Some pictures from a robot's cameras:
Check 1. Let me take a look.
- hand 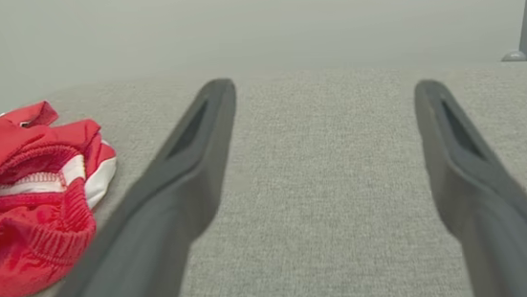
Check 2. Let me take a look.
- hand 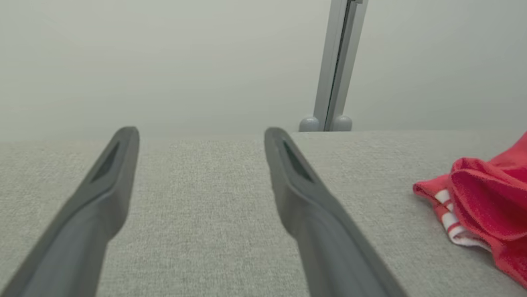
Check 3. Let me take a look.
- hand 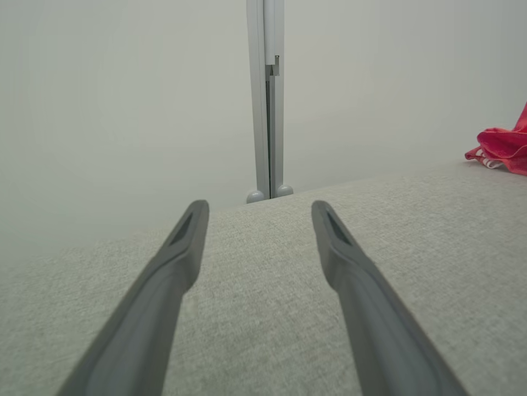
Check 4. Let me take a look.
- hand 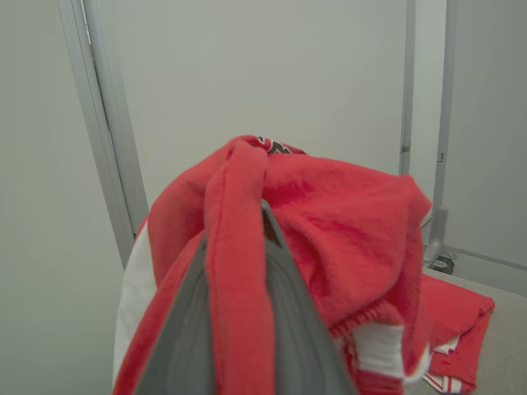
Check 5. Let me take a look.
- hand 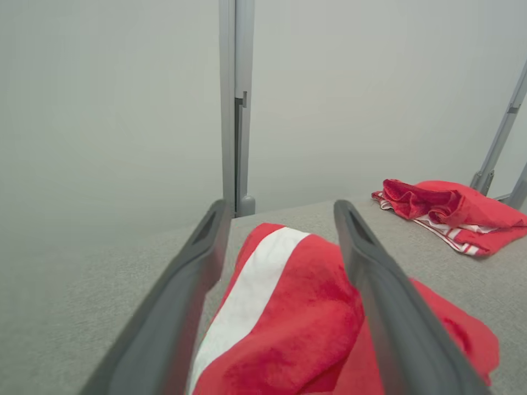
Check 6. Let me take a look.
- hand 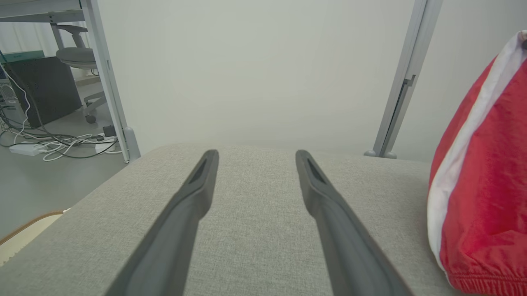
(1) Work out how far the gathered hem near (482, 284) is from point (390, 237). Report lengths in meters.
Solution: 0.087
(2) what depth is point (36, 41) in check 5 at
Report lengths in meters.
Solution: 0.425
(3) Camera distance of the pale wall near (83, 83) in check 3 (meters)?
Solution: 0.384
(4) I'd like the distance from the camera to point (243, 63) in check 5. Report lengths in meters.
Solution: 0.546
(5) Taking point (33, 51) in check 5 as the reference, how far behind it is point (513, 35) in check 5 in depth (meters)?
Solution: 0.319
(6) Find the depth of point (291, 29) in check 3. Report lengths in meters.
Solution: 0.463
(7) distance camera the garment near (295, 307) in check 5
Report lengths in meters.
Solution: 0.176
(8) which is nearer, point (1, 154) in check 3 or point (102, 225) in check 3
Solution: point (1, 154) in check 3
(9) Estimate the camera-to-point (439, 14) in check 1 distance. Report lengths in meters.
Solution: 0.663
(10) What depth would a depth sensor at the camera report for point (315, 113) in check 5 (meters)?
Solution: 0.653
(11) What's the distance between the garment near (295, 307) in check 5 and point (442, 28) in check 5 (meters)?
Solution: 0.843
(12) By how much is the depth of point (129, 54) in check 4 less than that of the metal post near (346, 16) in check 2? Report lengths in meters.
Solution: 0.203
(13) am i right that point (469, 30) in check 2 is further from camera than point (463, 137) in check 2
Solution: Yep.
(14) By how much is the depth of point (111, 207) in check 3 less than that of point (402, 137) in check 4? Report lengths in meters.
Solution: 0.529
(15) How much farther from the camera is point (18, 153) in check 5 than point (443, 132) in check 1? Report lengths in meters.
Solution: 0.407
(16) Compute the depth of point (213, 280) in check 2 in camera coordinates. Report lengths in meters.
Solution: 0.205
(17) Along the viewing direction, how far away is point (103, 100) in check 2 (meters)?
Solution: 0.594
